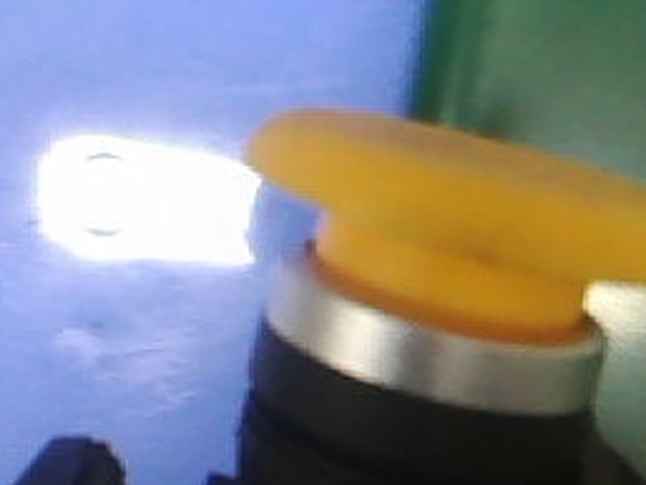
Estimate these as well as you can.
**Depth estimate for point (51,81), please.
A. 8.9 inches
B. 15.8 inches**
A. 8.9 inches

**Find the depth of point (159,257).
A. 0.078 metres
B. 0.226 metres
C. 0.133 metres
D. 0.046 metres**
B. 0.226 metres

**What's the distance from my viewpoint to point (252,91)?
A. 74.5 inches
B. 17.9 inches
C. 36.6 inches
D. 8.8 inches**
D. 8.8 inches

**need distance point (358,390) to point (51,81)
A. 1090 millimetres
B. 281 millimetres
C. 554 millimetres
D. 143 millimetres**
D. 143 millimetres

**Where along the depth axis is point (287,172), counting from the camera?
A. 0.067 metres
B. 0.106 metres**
B. 0.106 metres

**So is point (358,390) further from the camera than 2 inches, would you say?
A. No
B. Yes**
B. Yes

